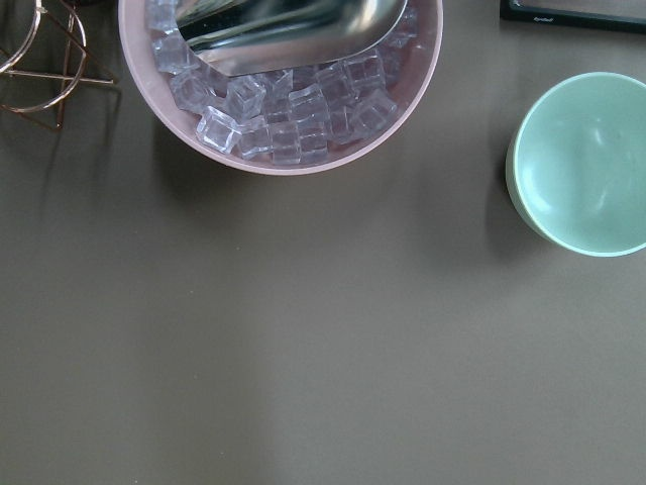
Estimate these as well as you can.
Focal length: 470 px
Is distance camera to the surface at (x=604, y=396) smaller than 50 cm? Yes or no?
Yes.
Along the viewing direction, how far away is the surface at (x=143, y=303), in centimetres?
37.6 cm from the camera.
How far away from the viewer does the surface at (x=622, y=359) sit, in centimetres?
Estimated at 39.6 cm.
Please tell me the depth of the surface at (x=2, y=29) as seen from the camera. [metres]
Somewhere near 0.373 m.
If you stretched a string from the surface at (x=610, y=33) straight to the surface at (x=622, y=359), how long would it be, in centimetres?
They're about 27.9 cm apart.
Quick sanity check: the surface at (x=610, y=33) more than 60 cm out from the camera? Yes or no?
No.
